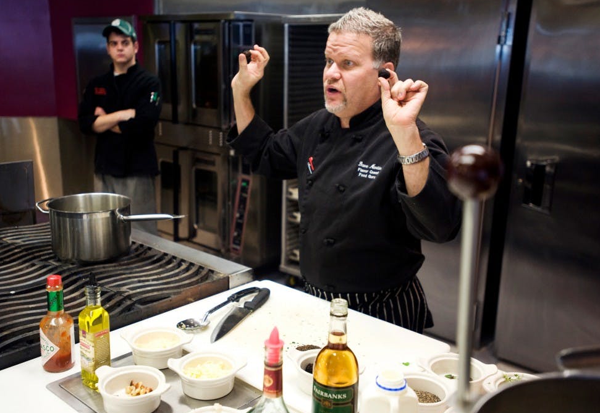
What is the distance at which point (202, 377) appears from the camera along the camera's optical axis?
1.21 metres

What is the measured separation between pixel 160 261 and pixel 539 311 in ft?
6.69

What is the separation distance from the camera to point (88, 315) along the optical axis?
4.02 feet

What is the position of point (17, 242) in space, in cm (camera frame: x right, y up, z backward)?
(-104, -13, -208)

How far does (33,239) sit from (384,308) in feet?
4.32

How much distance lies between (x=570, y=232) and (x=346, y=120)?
4.74 ft

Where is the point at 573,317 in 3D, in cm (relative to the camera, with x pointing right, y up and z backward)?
(137, -56, -284)

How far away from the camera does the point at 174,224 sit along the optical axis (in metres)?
4.66

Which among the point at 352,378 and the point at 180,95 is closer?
the point at 352,378

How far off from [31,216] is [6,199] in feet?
0.47

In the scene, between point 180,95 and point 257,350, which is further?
point 180,95

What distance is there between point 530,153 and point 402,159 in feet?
5.25

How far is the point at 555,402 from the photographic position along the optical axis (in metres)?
0.69

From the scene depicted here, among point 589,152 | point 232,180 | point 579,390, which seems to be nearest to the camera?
point 579,390

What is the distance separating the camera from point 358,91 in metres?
1.93

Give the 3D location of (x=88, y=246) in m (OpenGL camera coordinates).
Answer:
(-0.68, -0.13, -1.81)

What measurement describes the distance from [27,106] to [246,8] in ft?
7.94

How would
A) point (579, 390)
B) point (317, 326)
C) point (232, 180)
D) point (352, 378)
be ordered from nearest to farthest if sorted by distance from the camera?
1. point (579, 390)
2. point (352, 378)
3. point (317, 326)
4. point (232, 180)

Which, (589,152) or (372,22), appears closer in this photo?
(372,22)

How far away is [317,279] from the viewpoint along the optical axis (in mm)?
2003

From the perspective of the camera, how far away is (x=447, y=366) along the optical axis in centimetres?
126

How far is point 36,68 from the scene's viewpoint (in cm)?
541

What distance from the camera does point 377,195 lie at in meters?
1.83
